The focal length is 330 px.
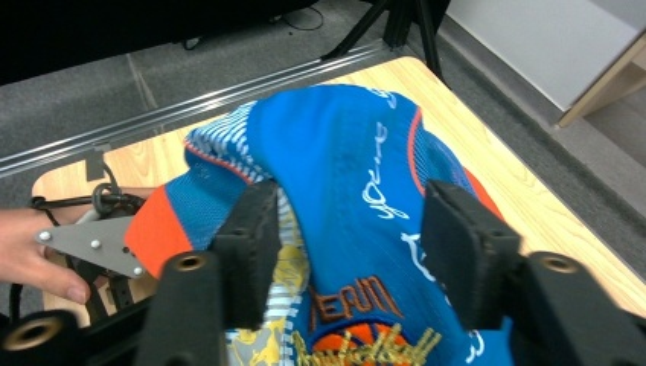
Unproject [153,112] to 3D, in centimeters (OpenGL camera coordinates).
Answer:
(-66.3, 27.6, -129.1)

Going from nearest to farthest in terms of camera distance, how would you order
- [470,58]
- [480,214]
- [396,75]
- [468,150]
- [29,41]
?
[480,214] < [468,150] < [396,75] < [29,41] < [470,58]

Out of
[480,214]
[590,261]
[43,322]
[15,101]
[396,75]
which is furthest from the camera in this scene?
[15,101]

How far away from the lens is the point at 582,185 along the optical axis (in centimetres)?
122.9

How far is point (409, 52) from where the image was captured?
62.53 inches

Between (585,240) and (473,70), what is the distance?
134.0cm

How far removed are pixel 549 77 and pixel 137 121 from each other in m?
1.62

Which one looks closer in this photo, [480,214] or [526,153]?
[480,214]

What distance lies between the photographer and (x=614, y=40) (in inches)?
42.59

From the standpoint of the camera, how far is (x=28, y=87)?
1.31 meters

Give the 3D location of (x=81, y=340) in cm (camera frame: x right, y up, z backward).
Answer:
(-4.4, -2.9, -6.1)

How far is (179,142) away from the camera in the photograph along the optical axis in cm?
45.4

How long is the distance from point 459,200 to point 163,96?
1461 mm

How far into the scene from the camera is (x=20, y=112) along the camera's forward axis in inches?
49.26

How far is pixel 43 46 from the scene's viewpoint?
1.14 meters

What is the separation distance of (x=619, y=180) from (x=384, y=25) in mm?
1227

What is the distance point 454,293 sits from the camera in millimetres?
83

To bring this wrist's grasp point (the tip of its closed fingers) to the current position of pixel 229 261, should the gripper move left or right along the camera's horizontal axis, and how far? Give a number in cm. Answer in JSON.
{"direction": "left", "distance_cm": 2.9}

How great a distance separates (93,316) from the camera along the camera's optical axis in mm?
271

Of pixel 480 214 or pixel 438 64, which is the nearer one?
pixel 480 214

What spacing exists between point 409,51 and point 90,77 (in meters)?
1.41

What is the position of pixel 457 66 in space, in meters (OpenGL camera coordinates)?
(0.641, 0.550, -1.561)

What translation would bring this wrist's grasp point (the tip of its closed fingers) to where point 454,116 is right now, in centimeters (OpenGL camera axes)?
(19.5, 10.8, -39.6)

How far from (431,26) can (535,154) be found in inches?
25.86

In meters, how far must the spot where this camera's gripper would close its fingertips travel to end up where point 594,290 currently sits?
0.07

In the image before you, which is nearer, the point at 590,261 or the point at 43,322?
the point at 43,322

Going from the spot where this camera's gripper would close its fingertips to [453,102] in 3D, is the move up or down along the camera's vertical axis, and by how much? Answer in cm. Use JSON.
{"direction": "up", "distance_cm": 13.3}
